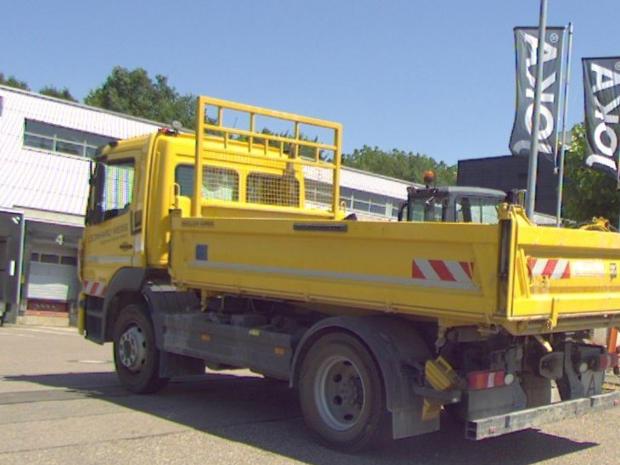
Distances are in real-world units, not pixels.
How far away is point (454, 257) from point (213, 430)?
8.78ft

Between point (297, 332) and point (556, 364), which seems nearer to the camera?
point (556, 364)

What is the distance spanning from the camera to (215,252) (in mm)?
8034

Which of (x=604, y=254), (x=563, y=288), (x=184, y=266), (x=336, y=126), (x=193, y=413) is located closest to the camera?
(x=563, y=288)

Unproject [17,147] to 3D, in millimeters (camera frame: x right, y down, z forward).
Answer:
(-12548, -3454, 38133)

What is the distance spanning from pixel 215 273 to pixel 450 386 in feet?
8.94

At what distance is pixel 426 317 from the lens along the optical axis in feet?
22.9

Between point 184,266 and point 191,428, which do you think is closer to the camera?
point 191,428

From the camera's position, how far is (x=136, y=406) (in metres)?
8.11

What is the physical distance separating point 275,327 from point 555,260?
2.76m

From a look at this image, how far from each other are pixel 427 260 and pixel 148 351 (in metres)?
4.00

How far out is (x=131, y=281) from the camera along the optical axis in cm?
918

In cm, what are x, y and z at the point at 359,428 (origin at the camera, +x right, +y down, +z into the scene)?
(40, 149, 655)

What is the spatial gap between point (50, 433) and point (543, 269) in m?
4.10

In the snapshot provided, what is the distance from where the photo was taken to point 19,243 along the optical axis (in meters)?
34.2

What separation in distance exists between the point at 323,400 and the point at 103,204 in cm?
409

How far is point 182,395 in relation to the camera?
345 inches

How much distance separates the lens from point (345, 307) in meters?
7.63

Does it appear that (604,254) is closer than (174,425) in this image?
Yes

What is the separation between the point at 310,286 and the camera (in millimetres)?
7023

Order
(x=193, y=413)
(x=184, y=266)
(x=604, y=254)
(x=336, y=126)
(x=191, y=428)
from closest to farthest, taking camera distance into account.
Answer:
(x=604, y=254)
(x=191, y=428)
(x=193, y=413)
(x=184, y=266)
(x=336, y=126)

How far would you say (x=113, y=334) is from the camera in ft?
31.9

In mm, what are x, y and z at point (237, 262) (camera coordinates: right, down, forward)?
(-654, 281, 7887)
